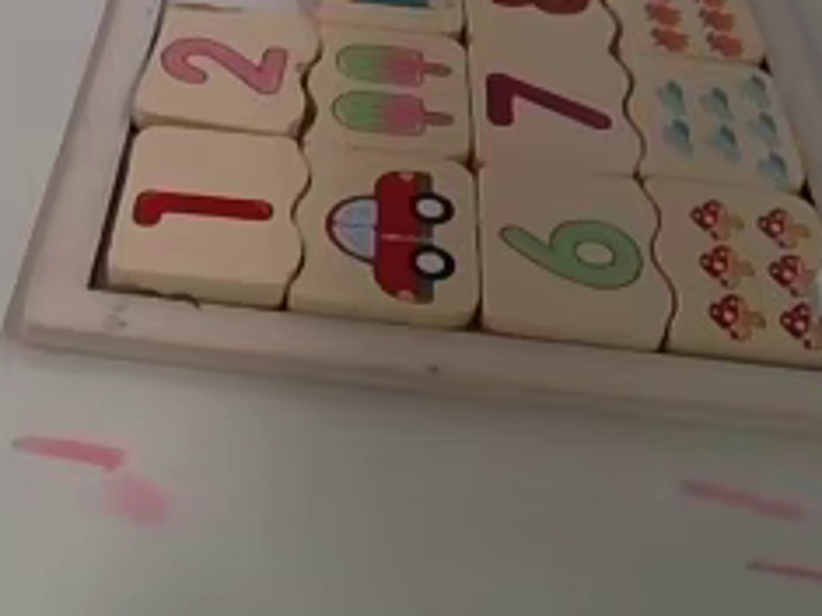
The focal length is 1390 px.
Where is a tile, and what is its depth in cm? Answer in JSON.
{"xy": [208, 208], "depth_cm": 21.7}
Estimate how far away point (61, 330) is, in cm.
19.9
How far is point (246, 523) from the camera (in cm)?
17.6
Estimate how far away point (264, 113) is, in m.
0.236
